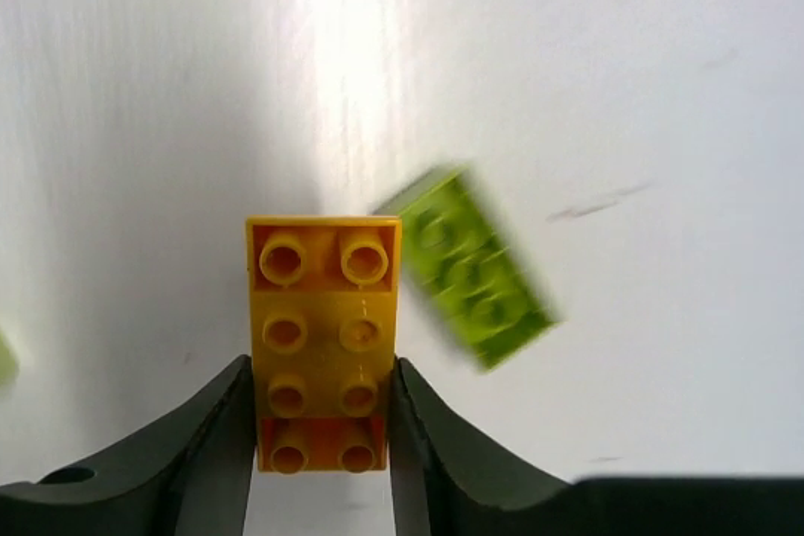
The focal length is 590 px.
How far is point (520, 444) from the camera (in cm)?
24.5
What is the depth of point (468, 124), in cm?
20.6
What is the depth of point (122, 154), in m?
0.193
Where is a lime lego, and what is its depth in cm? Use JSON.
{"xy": [475, 267], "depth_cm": 20.3}
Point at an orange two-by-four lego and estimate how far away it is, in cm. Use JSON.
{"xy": [320, 344], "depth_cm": 13.1}
